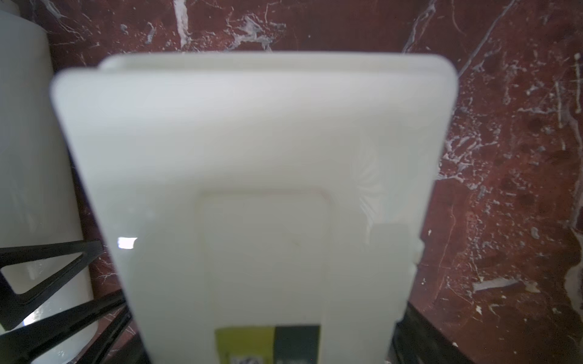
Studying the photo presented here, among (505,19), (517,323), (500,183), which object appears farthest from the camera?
(517,323)

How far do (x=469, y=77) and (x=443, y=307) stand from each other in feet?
0.602

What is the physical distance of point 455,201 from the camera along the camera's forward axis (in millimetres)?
167

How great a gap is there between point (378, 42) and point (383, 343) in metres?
0.172

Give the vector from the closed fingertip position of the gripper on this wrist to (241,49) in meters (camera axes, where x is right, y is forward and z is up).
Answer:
(-0.037, 0.072, 0.149)

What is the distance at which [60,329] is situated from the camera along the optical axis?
0.114 m

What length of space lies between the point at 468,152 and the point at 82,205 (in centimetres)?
37.5

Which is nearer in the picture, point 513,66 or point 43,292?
point 513,66

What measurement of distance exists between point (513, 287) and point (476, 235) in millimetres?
56

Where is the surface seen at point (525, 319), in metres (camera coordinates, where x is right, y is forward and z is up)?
(0.209, 0.179, -0.115)

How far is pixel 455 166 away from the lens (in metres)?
0.162

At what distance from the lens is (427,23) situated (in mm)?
145

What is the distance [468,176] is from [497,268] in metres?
0.082

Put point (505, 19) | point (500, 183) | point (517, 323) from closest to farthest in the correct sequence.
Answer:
point (505, 19) < point (500, 183) < point (517, 323)

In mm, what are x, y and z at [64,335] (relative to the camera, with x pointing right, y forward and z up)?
(-125, 115, -83)

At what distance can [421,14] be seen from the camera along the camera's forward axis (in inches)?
5.68

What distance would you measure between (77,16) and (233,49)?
0.149 m

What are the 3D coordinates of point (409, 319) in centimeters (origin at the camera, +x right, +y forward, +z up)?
(3.9, 6.4, -4.1)

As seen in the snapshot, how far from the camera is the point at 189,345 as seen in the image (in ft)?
0.195

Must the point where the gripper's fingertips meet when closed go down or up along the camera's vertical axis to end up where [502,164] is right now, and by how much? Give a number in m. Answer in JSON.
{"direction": "up", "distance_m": 0.061}

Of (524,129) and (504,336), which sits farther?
(504,336)

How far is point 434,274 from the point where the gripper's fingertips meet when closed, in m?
0.160

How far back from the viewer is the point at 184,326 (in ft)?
0.188

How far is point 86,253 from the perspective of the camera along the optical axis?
0.200 metres

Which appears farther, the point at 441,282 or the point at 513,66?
the point at 441,282

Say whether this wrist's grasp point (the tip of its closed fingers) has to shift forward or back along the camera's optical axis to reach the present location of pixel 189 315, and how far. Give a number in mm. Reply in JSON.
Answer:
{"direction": "back", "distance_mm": 39}

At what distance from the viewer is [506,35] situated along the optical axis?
0.139 metres
